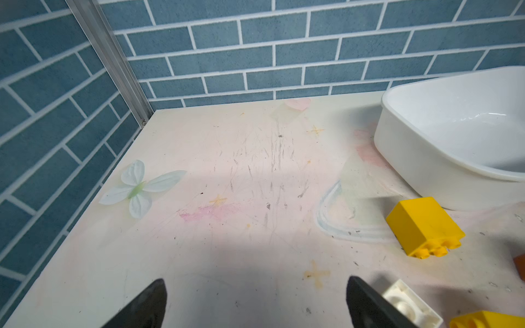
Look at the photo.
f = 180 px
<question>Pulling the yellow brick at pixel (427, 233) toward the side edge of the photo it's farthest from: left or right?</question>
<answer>left</answer>
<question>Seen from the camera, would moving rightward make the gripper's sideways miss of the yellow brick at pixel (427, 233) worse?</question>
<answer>no</answer>
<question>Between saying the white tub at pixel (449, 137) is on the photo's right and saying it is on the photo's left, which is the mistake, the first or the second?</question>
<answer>the second</answer>
